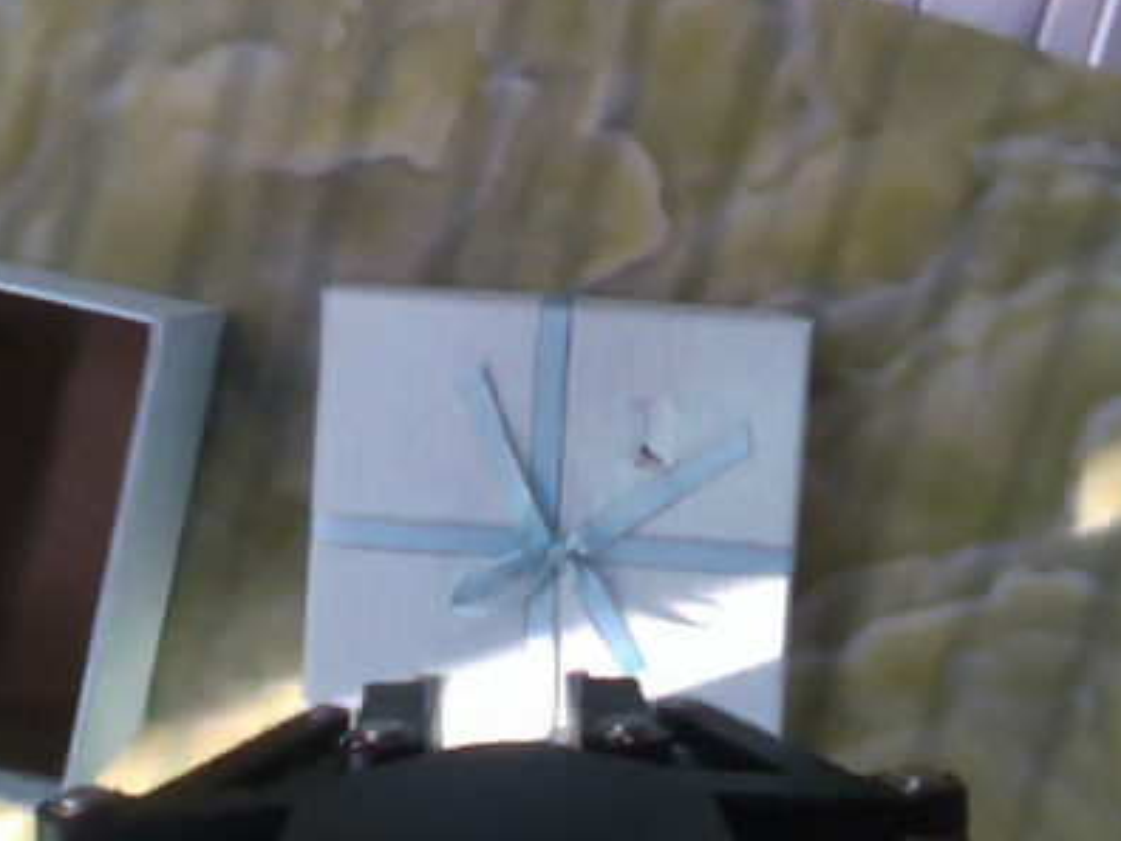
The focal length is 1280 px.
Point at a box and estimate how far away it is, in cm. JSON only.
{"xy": [561, 440], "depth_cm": 36.9}
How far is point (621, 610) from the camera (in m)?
0.374
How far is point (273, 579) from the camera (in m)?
0.408
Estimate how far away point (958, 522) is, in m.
0.407
